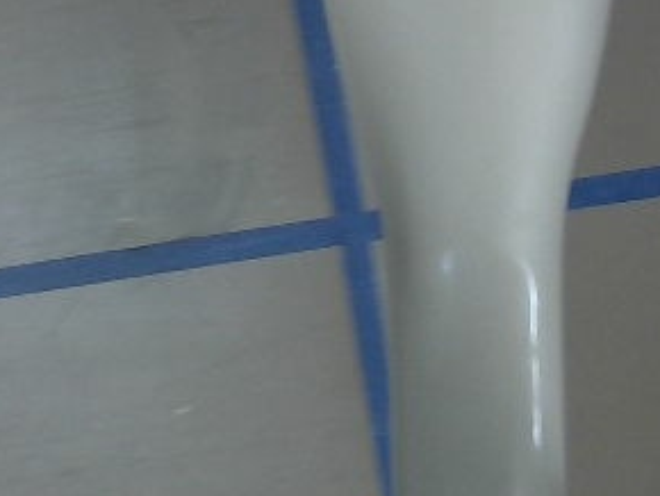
Operator: is the camera less than 20 centimetres away from the surface at (x=194, y=210)
Answer yes or no.
Robot: no
Operator: is the camera less than 20 centimetres away from the surface at (x=324, y=112)
Answer yes or no.
Robot: no
Operator: is the camera less than 80 centimetres away from the surface at (x=642, y=203)
Answer yes or no.
Robot: yes
